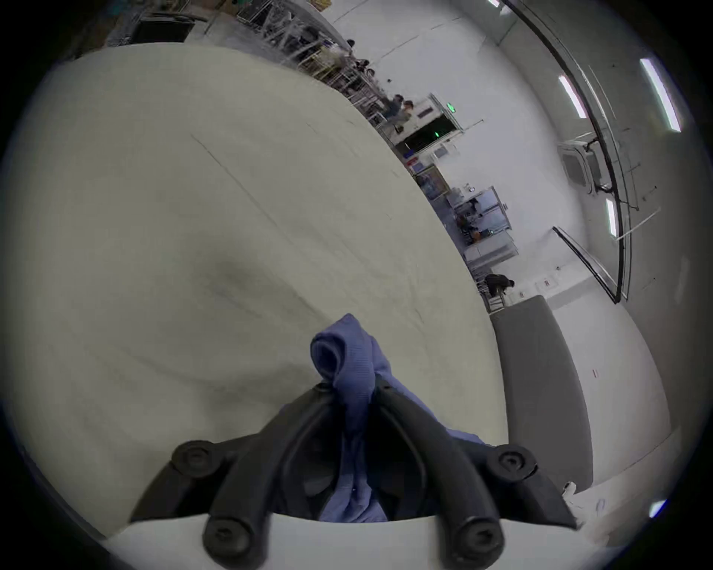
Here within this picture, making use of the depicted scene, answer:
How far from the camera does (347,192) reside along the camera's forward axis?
0.366 m

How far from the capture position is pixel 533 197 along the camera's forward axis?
523.3 centimetres

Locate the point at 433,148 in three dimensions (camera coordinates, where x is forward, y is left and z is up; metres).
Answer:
(5.426, -2.405, 4.306)

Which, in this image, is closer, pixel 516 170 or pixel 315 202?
pixel 315 202

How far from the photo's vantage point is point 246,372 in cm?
13.3

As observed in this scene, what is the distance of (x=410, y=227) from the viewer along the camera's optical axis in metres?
0.583

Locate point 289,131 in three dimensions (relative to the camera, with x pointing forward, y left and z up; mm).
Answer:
(304, 121, 279)

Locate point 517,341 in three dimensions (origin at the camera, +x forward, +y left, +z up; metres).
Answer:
(1.184, -1.141, -0.395)

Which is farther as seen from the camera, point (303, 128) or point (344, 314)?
point (303, 128)

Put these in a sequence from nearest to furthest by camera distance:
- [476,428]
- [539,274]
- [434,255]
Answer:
[476,428]
[434,255]
[539,274]

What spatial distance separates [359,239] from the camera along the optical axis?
323mm

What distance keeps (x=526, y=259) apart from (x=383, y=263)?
9.184 m

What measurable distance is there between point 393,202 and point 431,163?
6.588 metres

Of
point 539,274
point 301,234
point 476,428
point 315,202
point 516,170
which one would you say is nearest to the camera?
point 301,234

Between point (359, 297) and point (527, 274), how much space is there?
9.690 meters

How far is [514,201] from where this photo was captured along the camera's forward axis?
5.621 meters

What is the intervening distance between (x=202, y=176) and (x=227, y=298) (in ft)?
0.418

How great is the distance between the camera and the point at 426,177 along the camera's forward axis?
5705 millimetres

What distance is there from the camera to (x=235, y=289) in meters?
0.147

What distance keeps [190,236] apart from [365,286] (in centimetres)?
21.4

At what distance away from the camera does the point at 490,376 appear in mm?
778

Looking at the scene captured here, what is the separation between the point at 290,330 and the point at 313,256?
92 mm

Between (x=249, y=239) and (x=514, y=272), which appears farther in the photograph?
(x=514, y=272)
